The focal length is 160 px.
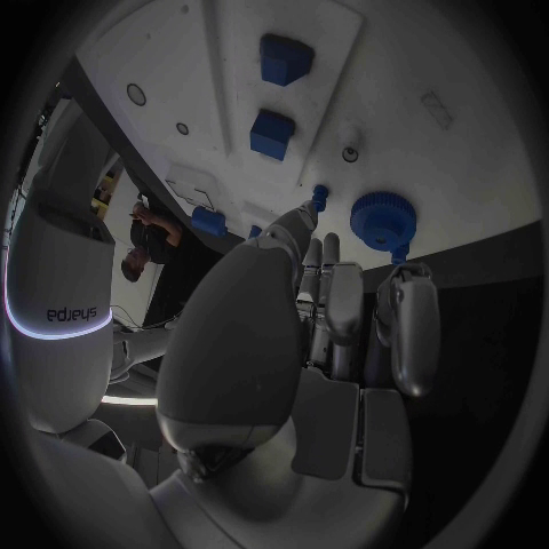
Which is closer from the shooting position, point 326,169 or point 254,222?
point 326,169

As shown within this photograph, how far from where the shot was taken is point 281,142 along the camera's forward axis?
7.4 cm

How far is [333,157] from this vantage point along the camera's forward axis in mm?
96

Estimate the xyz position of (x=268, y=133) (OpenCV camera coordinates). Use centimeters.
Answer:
(-0.5, -6.3, 7.3)

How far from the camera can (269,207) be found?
0.19m

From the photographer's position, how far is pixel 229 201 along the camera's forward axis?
21.5cm

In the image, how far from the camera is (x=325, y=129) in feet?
0.26

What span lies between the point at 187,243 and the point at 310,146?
6.223ft

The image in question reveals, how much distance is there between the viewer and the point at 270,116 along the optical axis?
0.07m

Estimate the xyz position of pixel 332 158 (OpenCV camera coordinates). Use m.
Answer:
(0.040, -0.069, 0.097)

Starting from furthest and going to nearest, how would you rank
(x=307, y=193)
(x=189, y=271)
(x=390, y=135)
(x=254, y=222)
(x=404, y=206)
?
(x=189, y=271) → (x=254, y=222) → (x=307, y=193) → (x=404, y=206) → (x=390, y=135)

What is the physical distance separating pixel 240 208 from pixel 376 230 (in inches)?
7.18

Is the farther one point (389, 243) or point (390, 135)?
point (389, 243)

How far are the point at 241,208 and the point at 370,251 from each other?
0.19 metres

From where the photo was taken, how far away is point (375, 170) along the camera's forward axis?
0.289ft

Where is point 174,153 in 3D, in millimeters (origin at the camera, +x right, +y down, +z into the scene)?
(-122, -116, 140)

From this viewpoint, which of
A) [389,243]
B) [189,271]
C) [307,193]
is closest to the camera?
[389,243]

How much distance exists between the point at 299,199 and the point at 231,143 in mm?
82

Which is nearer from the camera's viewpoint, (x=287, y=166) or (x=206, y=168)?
(x=287, y=166)

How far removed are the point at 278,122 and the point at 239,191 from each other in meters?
0.12

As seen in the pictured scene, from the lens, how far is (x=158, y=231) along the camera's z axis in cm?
134.6

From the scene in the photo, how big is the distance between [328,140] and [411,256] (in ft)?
0.50

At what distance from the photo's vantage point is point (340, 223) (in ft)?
0.55
